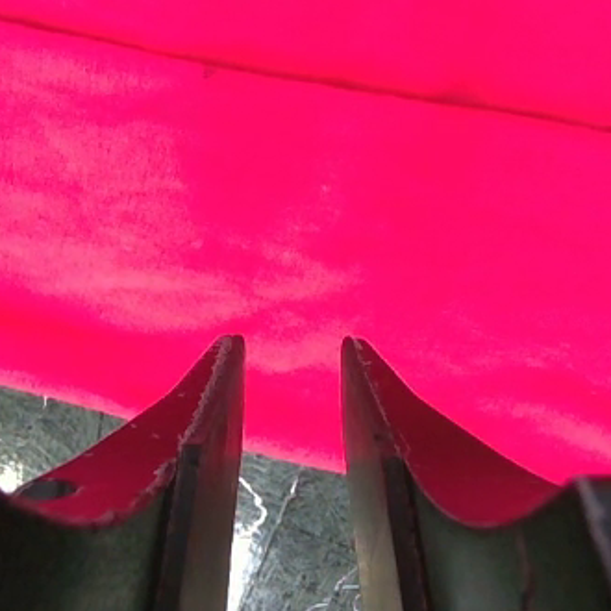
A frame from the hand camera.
**Along the line the hand is pointing, how far ahead of the fingertips does the crimson cloth at pixel [498, 93] lie in cm?**
~6.8cm.

**Where does the crimson cloth at pixel [498, 93] sit laterally compared with the fingertips in cm?**
5.2cm to the right.

